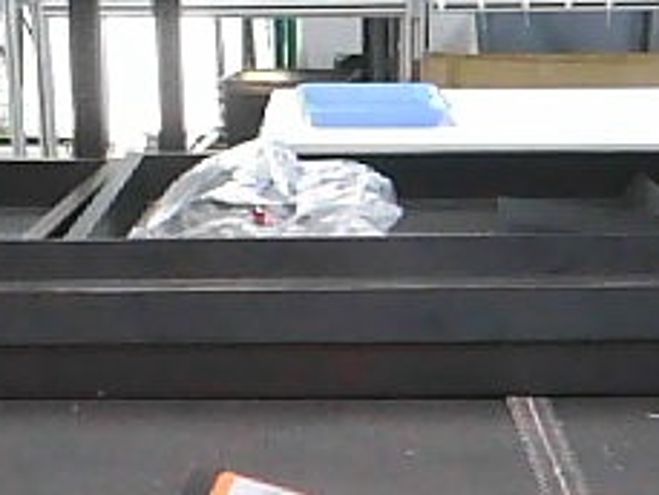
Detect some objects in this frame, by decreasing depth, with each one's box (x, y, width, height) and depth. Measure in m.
1. blue flat box: [299, 83, 153, 44]; 2.354 m
2. clear plastic bag: [129, 138, 274, 101]; 1.699 m

